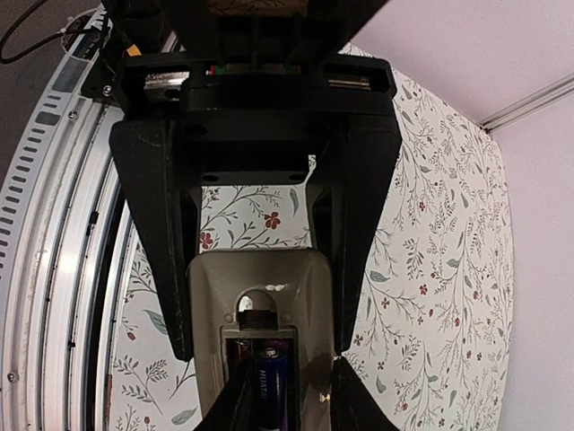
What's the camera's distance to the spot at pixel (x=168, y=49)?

320 mm

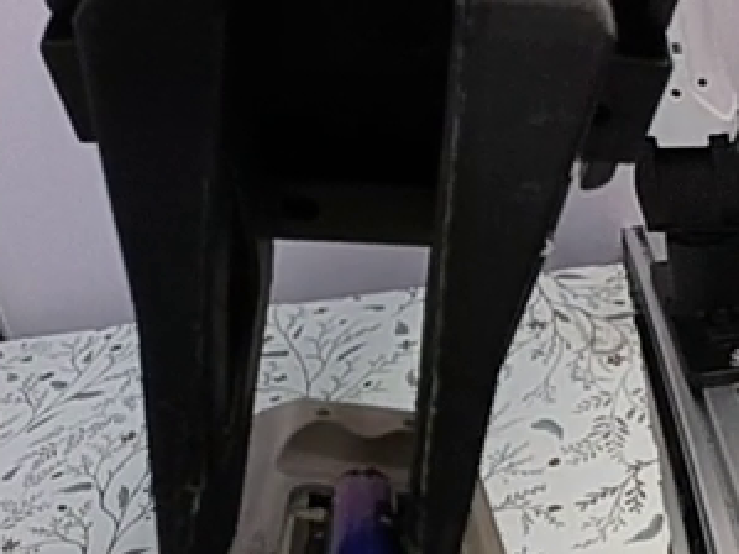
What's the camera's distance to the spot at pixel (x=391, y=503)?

121 mm

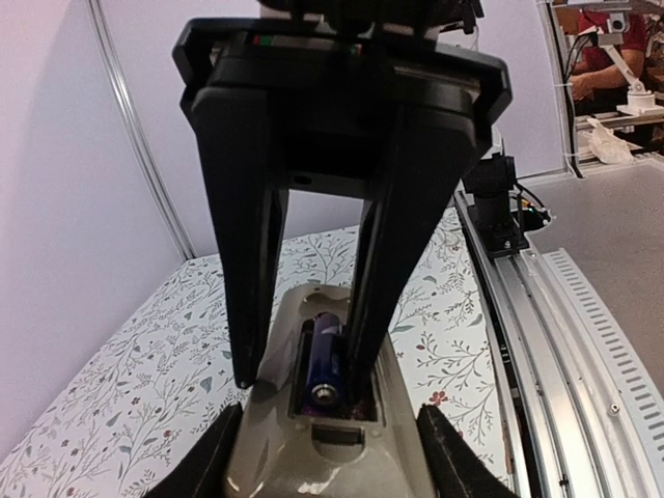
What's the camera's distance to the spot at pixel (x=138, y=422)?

385 mm

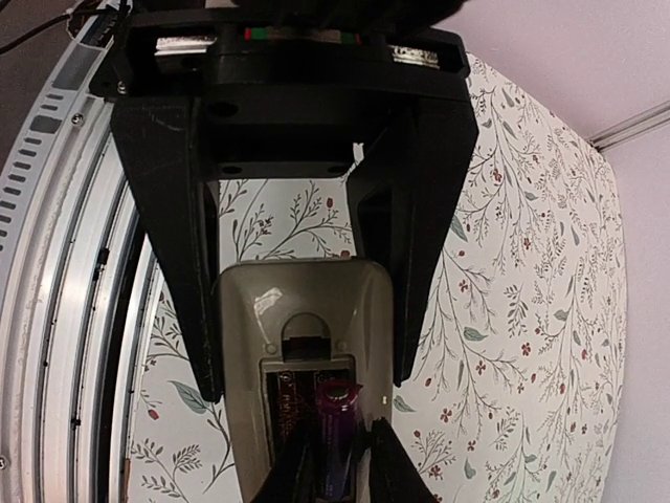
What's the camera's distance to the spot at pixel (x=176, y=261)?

76 mm

